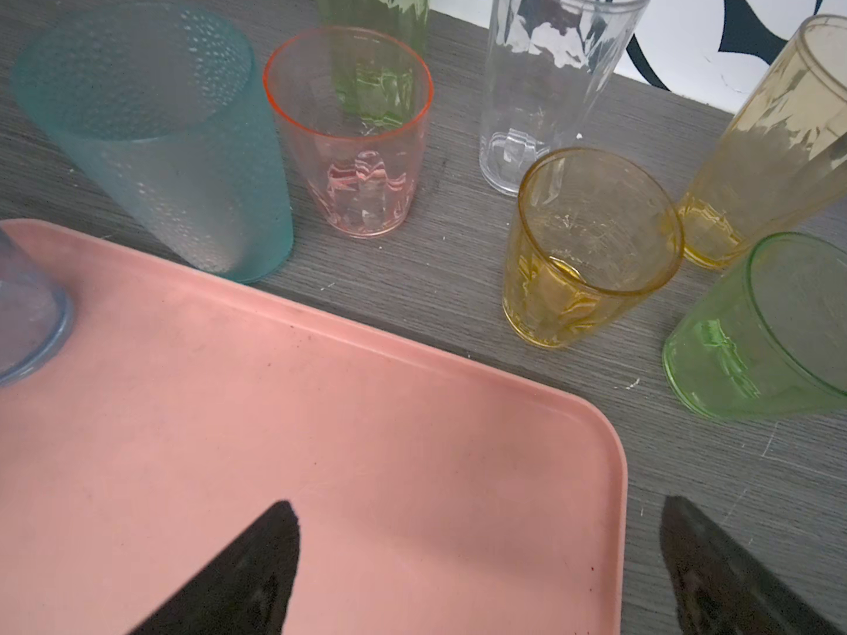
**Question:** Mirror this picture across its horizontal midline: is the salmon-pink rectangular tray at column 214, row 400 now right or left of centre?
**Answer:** left

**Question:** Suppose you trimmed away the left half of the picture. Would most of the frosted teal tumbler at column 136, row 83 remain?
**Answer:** no

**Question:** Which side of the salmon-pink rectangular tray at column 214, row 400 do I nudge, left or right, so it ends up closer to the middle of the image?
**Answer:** left

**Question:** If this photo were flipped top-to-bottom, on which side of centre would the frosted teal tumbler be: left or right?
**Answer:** left

